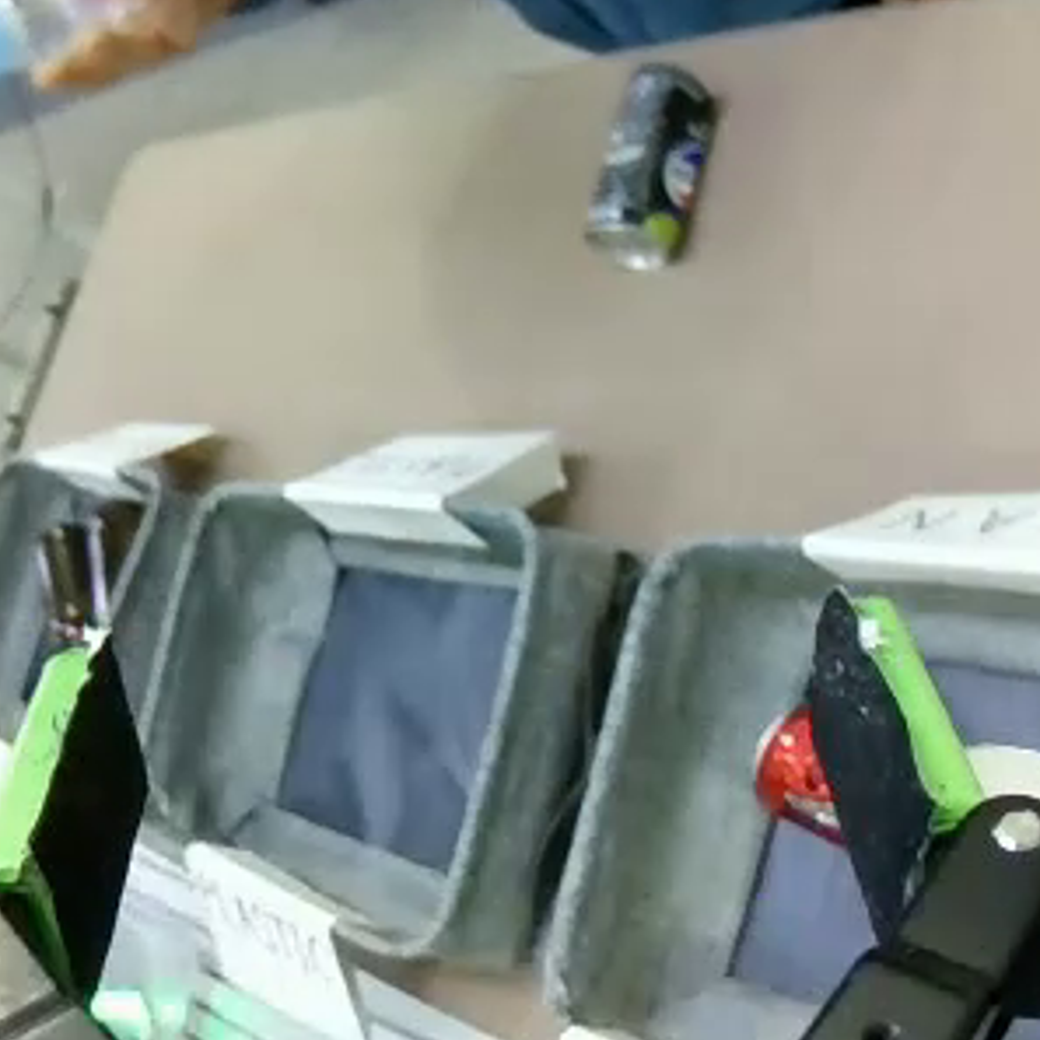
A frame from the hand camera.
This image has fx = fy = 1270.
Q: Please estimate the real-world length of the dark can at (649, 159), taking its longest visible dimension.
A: 12 cm.
